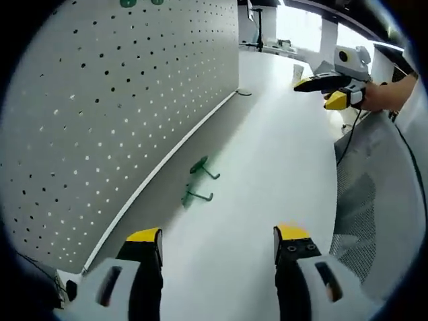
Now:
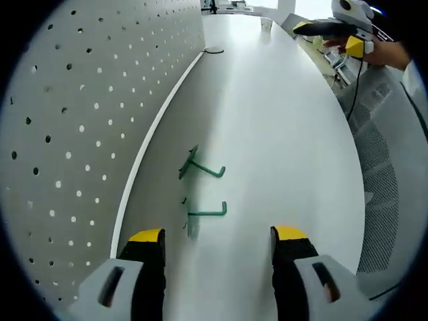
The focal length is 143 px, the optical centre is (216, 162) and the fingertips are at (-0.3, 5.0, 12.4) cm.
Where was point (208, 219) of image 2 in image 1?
[199, 200]
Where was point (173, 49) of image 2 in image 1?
[208, 82]
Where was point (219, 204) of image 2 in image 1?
[209, 194]
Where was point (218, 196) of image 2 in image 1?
[210, 189]
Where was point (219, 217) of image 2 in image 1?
[206, 201]
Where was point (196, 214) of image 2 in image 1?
[192, 194]
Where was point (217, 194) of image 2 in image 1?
[210, 188]
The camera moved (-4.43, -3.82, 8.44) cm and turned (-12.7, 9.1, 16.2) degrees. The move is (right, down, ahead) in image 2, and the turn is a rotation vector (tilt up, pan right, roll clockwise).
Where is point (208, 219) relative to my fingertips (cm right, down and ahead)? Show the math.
Same point in image 1: (199, 200)
Lens distortion: small
Corrected for the turn = (199, 200) rotated by (12.7, -9.1, -16.2) degrees = (184, 175)
Parallax in y = 175 - 219 = -44 px
Pixels from centre = 175 - 162 = 13 px
Depth = (focal length × move down - pixels from centre × move ahead) / parallax = (143 × (-3.82) - 13 × 8.44) / (-44) = (-546.26 - 109.72) / (-44) = -655.98 / (-44) = 14.9 cm
Right of the camera ≈ -0.9 cm
Down from the camera ≈ 6.3 cm
From the fingertips = (right, down, depth) - fingertips = (-0.9, 6.3, 14.9) - (-0.3, 5.0, 12.4) = (-0.6, 1.3, 2.5) cm
Would closing now pinch that exact spot? no
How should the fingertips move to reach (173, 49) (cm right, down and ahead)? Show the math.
Same point in image 1: (208, 82)
Lens distortion: too large to triangulate
Depth ≈ 18.3 cm
Right of the camera ≈ -7.5 cm
Down from the camera ≈ -19.9 cm
From the fingertips = (right, down, depth) - fingertips = (-7.5, -19.9, 18.3) - (-0.3, 5.0, 12.4) = (-7.2, -24.9, 5.9) cm
Would closing now pinch that exact spot? no
